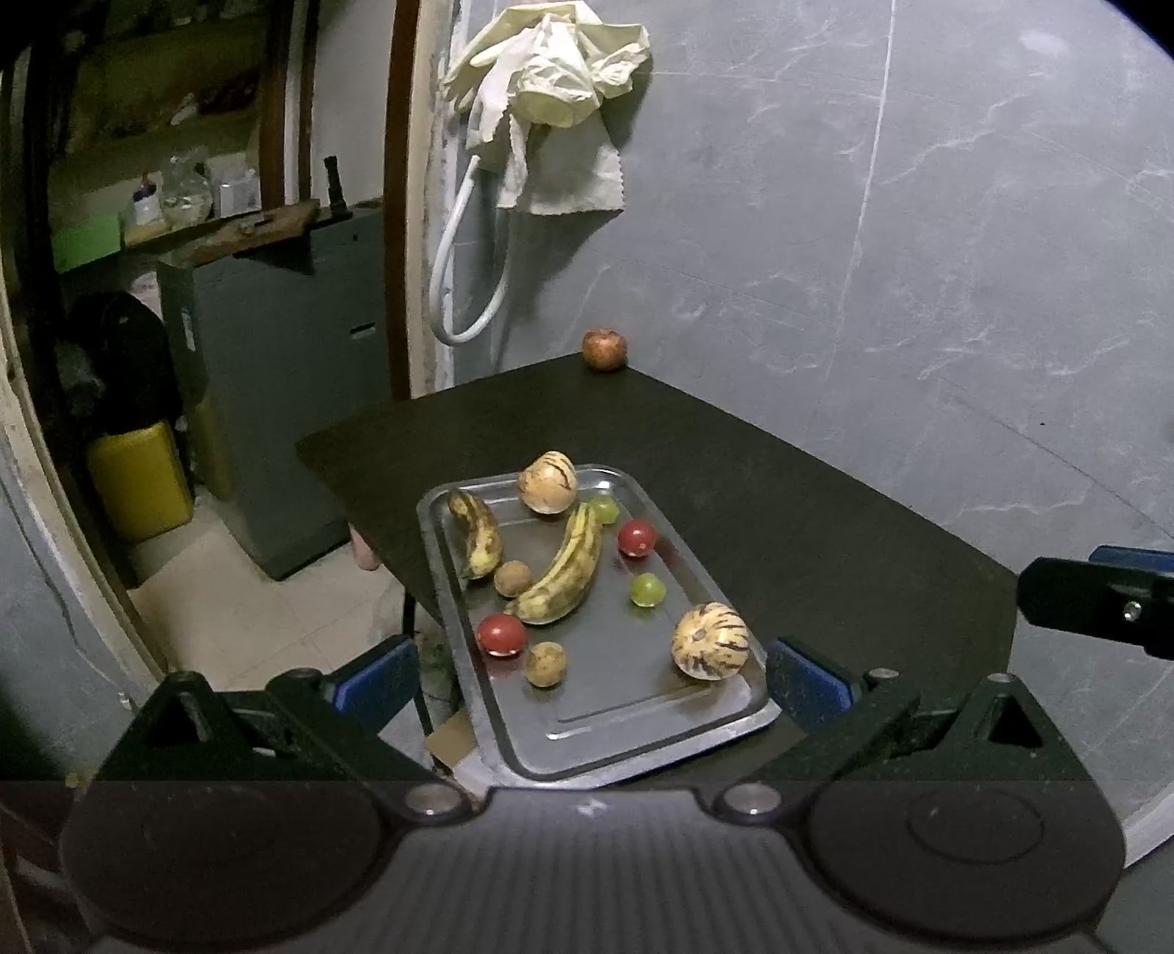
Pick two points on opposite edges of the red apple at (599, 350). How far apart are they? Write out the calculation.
Physical span ≈ 6.5 cm
Opposite edges: (581, 350), (626, 350)
Span in pixels = 626 - 581 = 45 px
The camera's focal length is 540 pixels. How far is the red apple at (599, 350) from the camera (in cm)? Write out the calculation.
Depth = focal length · physical span / span in pixels = 540 · 6.5 / 45 = 78.0 cm
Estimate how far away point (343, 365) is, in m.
1.209
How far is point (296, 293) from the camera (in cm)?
101.3
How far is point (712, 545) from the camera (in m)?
0.488
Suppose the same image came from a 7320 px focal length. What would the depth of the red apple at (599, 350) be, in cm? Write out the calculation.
Depth = focal length · physical span / span in pixels = 7320 · 6.5 / 45 = 1057.3 cm
